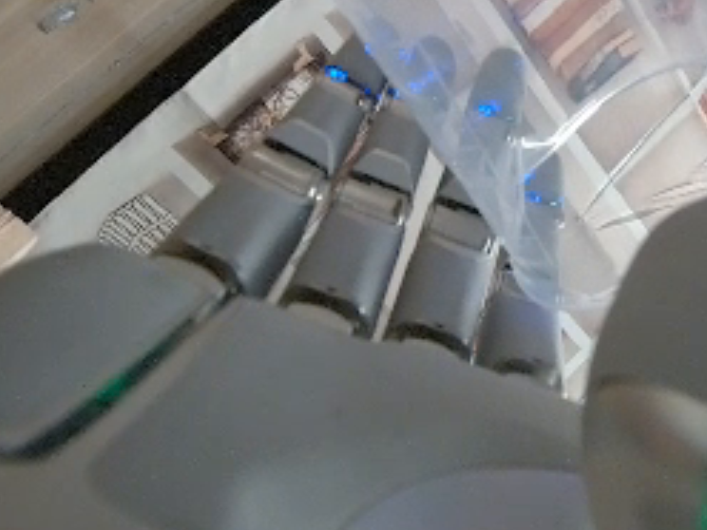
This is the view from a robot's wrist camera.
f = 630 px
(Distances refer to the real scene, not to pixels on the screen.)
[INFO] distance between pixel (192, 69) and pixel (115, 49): 26 centimetres
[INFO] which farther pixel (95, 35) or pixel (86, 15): Pixel (95, 35)
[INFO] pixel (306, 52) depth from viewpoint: 68 centimetres
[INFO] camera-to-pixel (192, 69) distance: 68 centimetres
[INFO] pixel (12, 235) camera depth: 44 centimetres
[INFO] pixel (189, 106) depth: 68 centimetres
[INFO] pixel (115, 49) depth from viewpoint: 43 centimetres
